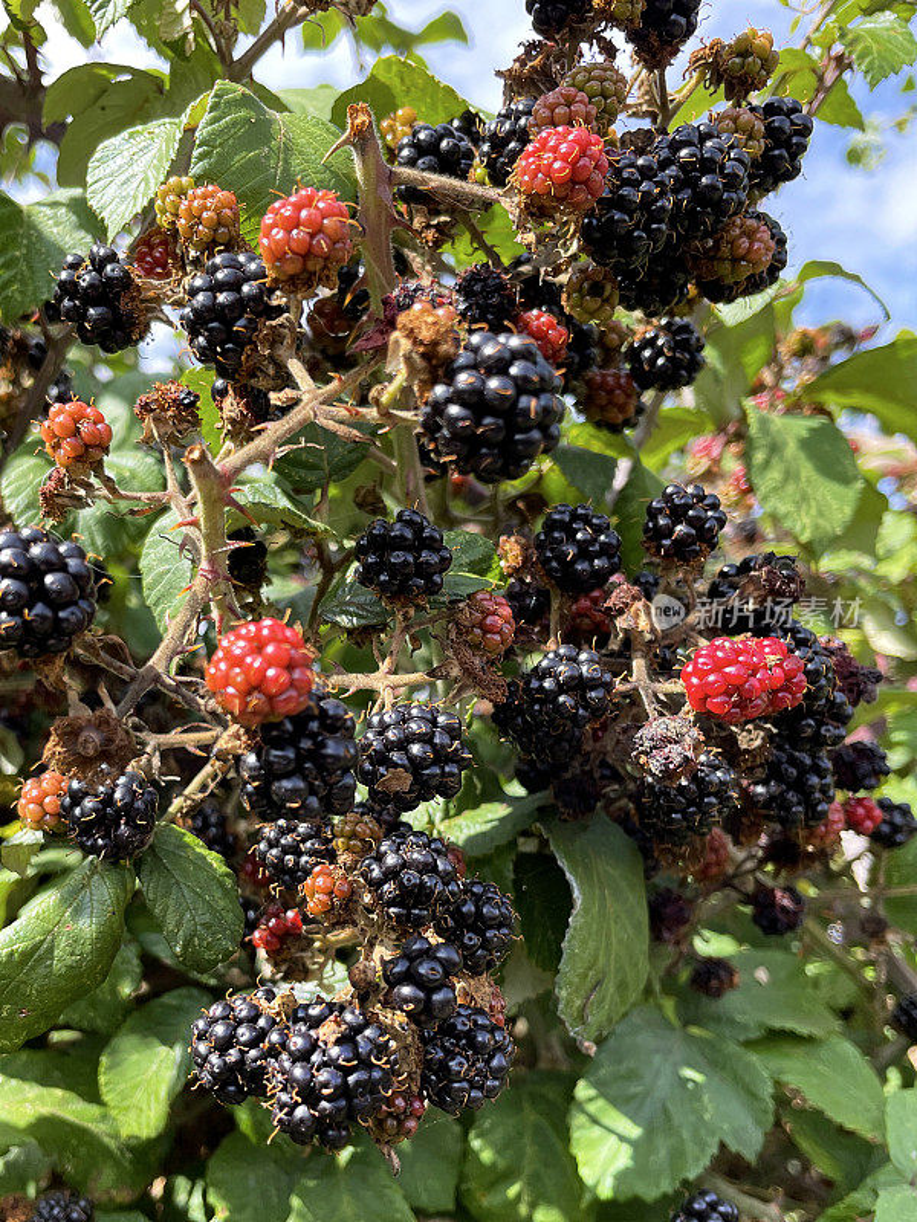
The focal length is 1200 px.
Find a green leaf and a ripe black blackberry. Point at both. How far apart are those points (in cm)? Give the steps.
Green leaf: at (601, 926), depth ~ 22.6 cm
Ripe black blackberry: at (495, 408), depth ~ 16.1 cm
Difference in the image plane ~ 9.0 cm
Depth difference = 22.6 - 16.1 = 6.5 cm
Total distance = sqrt(difference in the image plane**2 + depth difference**2) = sqrt(9.0**2 + 6.5**2) = 11.1 cm
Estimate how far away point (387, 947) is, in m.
0.19
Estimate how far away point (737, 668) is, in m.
0.21
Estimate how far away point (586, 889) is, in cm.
22.7
